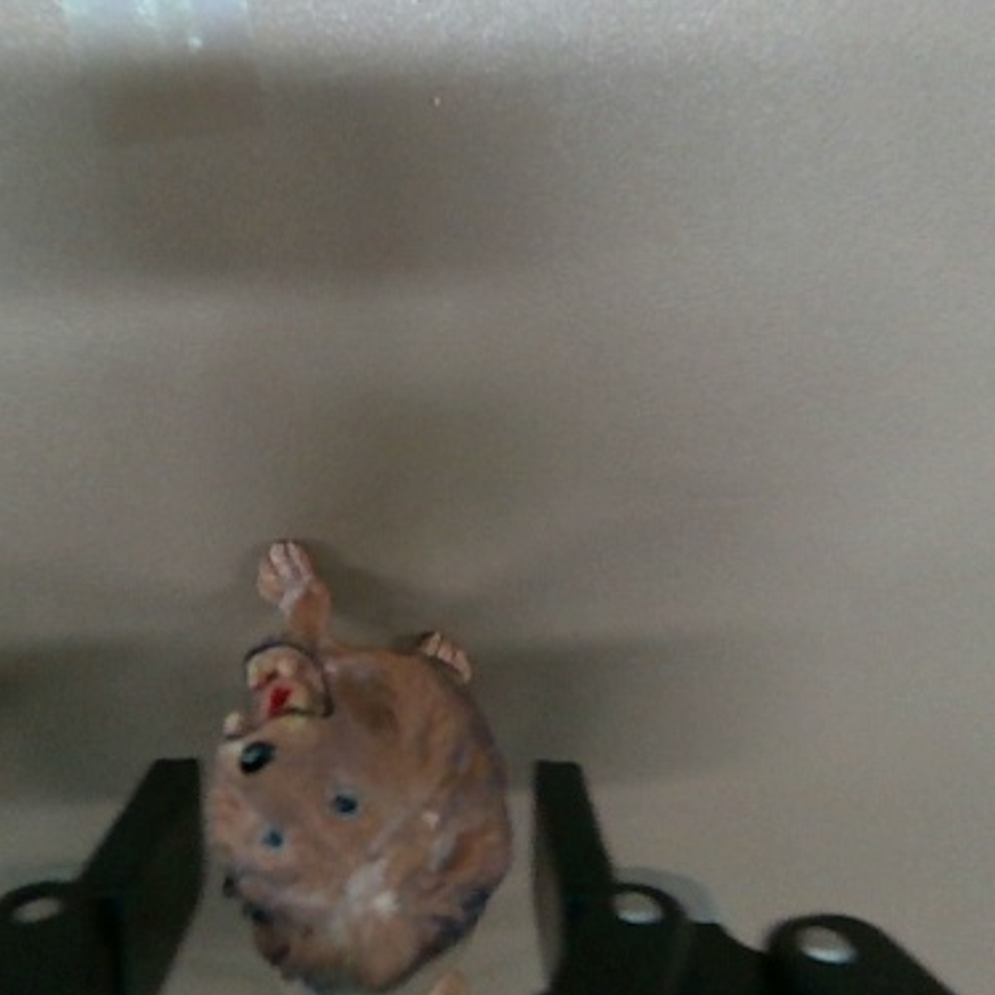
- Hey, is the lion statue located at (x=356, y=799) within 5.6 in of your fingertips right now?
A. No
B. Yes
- B. Yes
